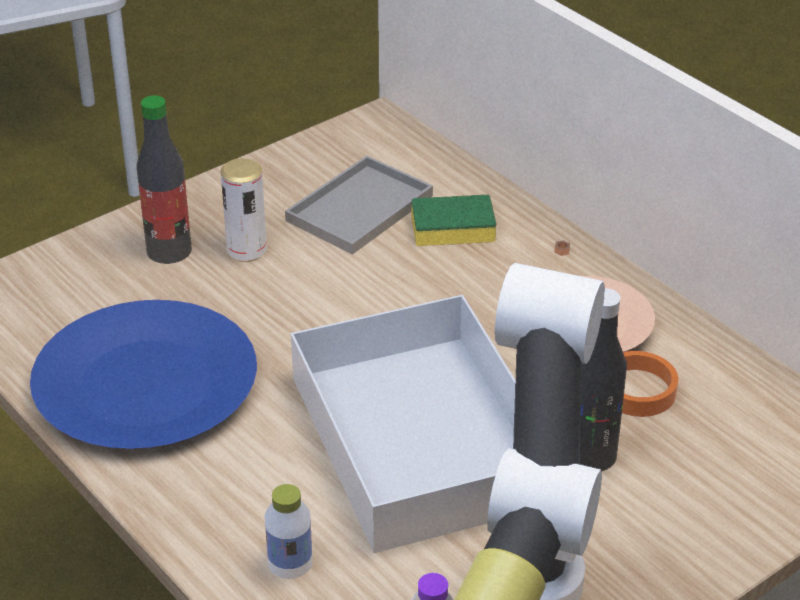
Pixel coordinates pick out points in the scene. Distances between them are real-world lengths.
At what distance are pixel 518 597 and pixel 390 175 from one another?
1.074 m

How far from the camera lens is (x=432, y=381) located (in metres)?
2.015

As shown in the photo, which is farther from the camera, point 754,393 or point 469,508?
point 754,393

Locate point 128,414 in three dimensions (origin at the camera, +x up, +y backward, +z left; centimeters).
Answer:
(-13.5, -196.8, 32.0)

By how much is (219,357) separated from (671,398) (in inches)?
21.53

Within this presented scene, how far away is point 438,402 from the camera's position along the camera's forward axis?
6.515ft

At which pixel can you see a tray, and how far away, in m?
(358,204), 2.301 m

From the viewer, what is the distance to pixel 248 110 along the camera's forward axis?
373.9 centimetres

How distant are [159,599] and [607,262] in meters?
0.933

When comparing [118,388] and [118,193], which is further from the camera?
[118,193]

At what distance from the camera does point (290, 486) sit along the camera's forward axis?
173.7cm

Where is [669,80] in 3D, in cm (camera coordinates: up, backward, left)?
(26.3, -200.6, -32.3)

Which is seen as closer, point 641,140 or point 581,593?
point 581,593

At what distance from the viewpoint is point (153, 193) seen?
2132 mm

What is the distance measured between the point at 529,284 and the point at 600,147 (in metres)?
0.723

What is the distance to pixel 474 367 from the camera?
2.035 meters

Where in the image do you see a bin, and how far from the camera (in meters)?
(409, 416), 1.967 meters

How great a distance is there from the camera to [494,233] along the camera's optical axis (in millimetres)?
2228

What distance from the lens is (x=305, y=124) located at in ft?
12.119
